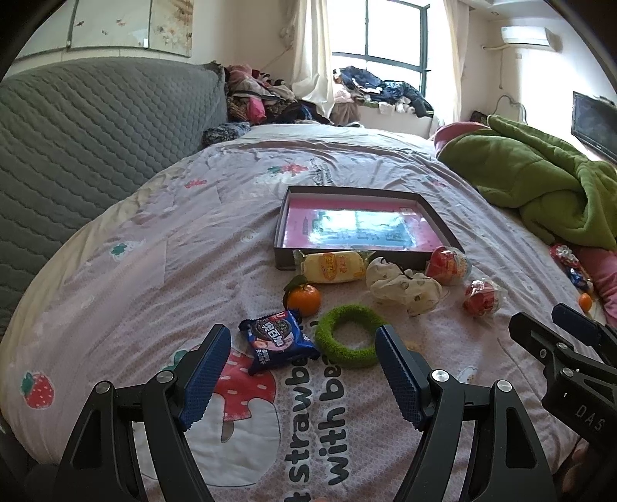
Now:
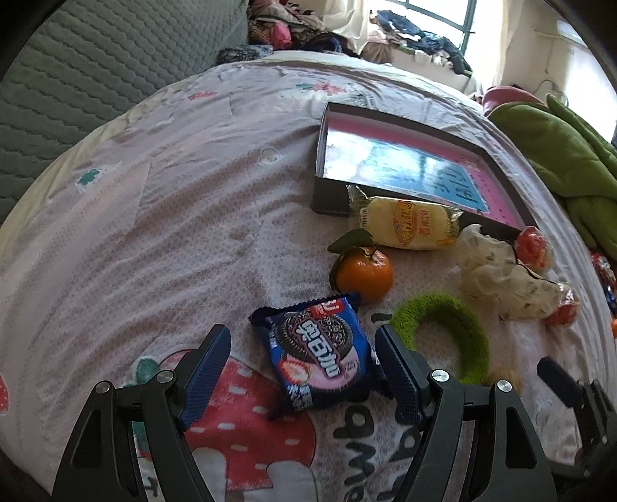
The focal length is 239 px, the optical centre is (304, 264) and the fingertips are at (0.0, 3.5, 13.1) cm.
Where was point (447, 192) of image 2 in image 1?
[377, 239]
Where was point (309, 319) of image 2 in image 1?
[268, 321]
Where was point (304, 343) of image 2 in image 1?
[266, 332]
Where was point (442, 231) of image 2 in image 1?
[357, 267]
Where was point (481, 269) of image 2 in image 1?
[374, 284]
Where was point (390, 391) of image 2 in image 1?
[317, 357]
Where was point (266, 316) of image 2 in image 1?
[247, 323]
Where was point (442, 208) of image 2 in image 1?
[356, 253]
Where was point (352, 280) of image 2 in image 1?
[294, 303]
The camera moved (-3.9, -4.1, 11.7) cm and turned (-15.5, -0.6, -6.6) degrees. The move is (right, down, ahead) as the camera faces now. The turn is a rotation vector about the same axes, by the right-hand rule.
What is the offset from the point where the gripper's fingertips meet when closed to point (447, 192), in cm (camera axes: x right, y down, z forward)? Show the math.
Match in image 1: (377, 239)
Lens distortion: too large to triangulate
Depth by eye ≈ 24.5 cm
Right of the camera ≈ 17.4 cm
Down from the camera ≈ -8.9 cm
Offset = (right, down, depth) − fingertips = (17.4, -8.9, 24.5) − (0.0, 3.5, 13.1) = (17.4, -12.4, 11.4) cm
If I closed now, would that point be between the fingertips? no
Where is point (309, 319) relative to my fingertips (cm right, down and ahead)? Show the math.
Match in image 1: (268, 321)
Lens distortion: small
Corrected for the turn = (268, 321) rotated by (15.5, 0.6, 6.6) degrees = (269, 251)
Shift in y = 251 − 319 = -68 px
Pixels from centre = 251 − 264 = -13 px
Depth = (focal length × move down − pixels from centre × move ahead) / shift = (239 × (-4.1) − (-13) × 11.7) / (-68) = (-979.9 − (-152.1)) / (-68) = -827.8 / (-68) = 12.2 cm
Right of the camera = (x − centre x) × depth / focal length = (309 − 304) × 12.2 / 239 = 0.3 cm
Down from the camera = (y − centre y) × depth / focal length = (319 − 264) × 12.2 / 239 = 2.8 cm
Offset = (right, down, depth) − fingertips = (0.3, 2.8, 12.2) − (0.0, 3.5, 13.1) = (0.3, -0.7, -0.9) cm
If I closed now, would that point be between the fingertips? yes
